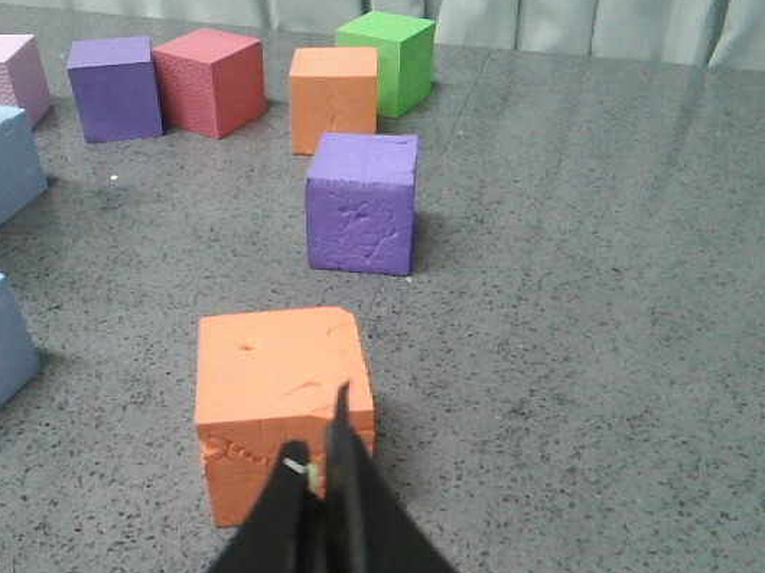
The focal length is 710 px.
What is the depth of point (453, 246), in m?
0.434
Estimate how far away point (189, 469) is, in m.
0.304
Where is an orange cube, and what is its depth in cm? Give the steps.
Position in the image: (273, 380)
Edges: (197, 425), (372, 398)
Span in pixels = √((372 − 197)² + (425 − 398)²) = 177 px
Actual span ≈ 6.2 cm
Distance from the camera = focal length × actual span ÷ span in pixels = 710 × 6.2 ÷ 177 = 24.9 cm
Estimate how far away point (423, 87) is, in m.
0.602
